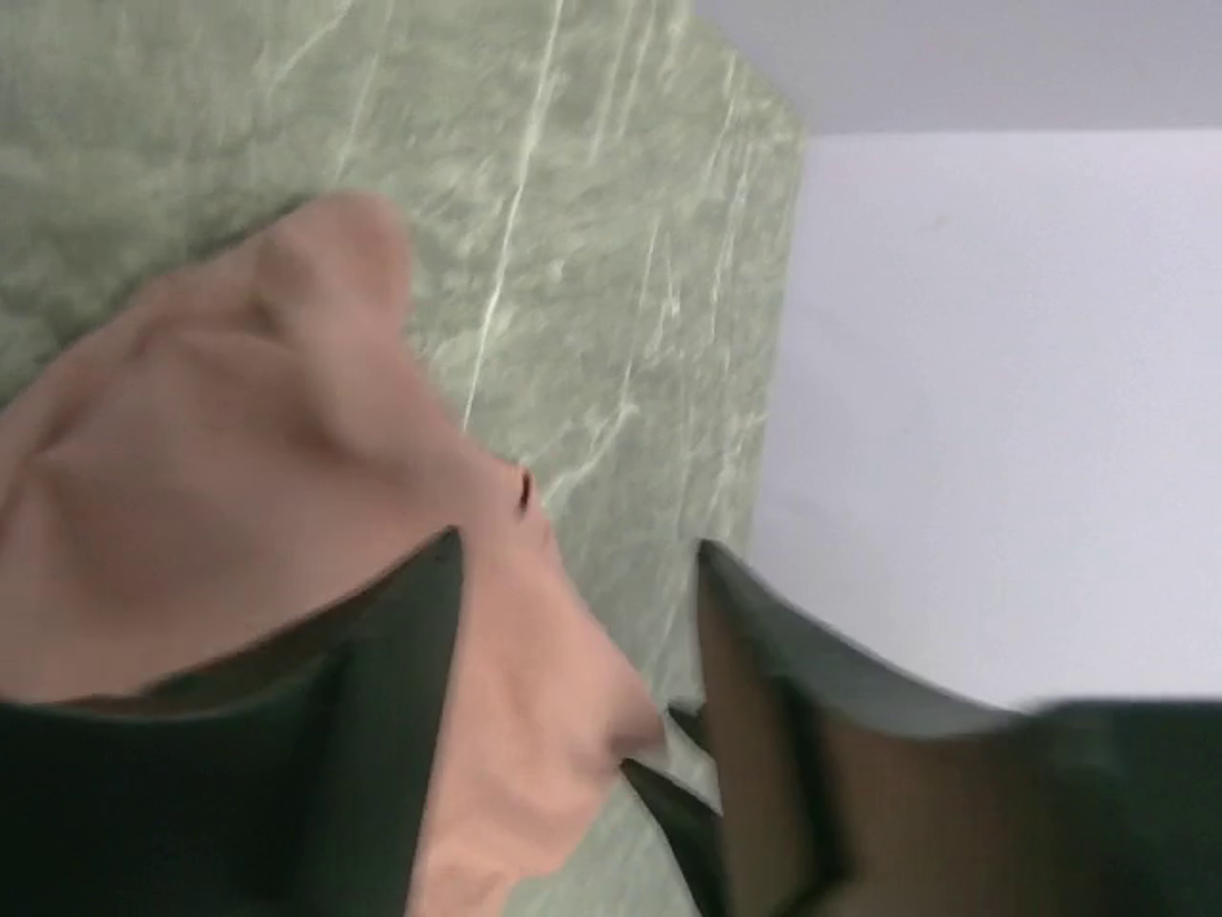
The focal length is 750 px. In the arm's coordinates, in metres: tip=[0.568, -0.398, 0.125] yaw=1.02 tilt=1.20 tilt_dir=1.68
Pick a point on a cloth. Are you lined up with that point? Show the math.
Cloth: at (239, 449)
Spot straight below the gripper: (308, 495)
Offset right in the image ~ -0.016 m
Offset up in the image ~ 0.015 m
Image right, in the arm's axes = (cos(yaw), sin(yaw)) = (cos(1.02), sin(1.02)) = (0.523, 0.852)
Image up, in the arm's axes = (-sin(yaw), cos(yaw)) = (-0.852, 0.523)
Move = offset right * image right + offset up * image up = -0.016 * (0.523, 0.852) + 0.015 * (-0.852, 0.523) = (-0.021, -0.006) m
Target = tip + move = (0.568, -0.398) + (-0.021, -0.006) = (0.547, -0.404) m
Distance to move = sqrt((-0.021)**2 + (-0.006)**2) = 0.022 m
Lined up (within 0.02 m)? 0.022 >= 0.02, so no
